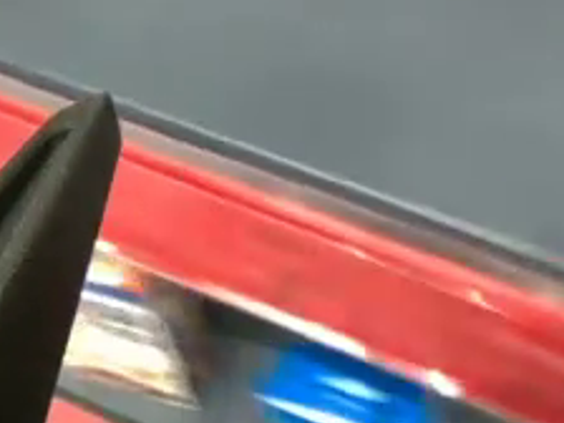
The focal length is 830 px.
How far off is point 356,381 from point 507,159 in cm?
24.4

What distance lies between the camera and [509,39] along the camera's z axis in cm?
25.8

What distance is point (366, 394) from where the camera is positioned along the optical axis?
1.466 feet

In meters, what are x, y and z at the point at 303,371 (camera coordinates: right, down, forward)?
(0.013, 0.087, 0.463)

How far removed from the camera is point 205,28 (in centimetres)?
26.0

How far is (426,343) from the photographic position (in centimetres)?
23.2

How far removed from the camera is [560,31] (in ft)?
0.85

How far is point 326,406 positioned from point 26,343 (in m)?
0.36

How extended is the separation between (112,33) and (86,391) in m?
0.38

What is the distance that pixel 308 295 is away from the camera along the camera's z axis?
241mm

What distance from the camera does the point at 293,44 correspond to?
0.26 meters

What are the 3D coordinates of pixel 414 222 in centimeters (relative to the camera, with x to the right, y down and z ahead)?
(3.6, 0.3, 22.3)

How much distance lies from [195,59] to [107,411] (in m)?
0.38

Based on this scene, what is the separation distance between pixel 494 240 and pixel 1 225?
147 mm

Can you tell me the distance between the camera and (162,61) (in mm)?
253

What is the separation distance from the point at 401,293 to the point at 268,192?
45 mm

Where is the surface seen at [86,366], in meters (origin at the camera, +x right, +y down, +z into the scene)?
(-0.123, 0.099, 0.565)

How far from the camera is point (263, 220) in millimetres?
232
